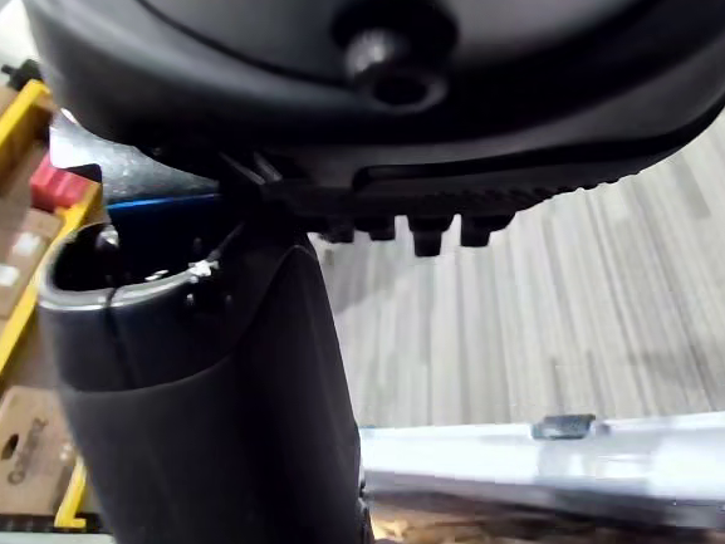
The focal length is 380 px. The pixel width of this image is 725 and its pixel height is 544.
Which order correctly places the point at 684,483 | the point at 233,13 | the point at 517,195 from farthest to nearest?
the point at 684,483
the point at 517,195
the point at 233,13

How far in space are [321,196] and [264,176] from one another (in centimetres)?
1.1

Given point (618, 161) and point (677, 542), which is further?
point (677, 542)

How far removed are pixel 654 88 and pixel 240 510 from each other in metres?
0.09

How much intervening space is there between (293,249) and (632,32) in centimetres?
5.6

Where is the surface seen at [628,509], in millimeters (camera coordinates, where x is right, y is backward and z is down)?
(84, -120, 75)

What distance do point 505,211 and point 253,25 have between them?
0.188ft

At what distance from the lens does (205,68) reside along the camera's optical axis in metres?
0.05

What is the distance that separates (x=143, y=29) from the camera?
4.4 centimetres

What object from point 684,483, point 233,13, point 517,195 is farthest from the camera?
point 684,483

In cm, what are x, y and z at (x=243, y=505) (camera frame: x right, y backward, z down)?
(-1.9, -6.0, 3.7)

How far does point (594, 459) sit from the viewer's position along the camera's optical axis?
124 mm

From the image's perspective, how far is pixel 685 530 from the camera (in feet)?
0.38

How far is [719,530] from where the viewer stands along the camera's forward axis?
0.355 ft

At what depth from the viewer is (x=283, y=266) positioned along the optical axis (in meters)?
0.07

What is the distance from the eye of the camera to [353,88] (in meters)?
0.05

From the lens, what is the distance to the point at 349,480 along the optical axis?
85 mm

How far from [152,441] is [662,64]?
0.09 m

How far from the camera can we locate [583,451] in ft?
0.42

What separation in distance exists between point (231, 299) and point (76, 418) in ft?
0.10

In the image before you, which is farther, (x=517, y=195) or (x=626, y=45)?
(x=517, y=195)

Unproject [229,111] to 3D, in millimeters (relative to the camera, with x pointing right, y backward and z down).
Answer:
(-18, -51, -22)

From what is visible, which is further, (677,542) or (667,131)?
(677,542)
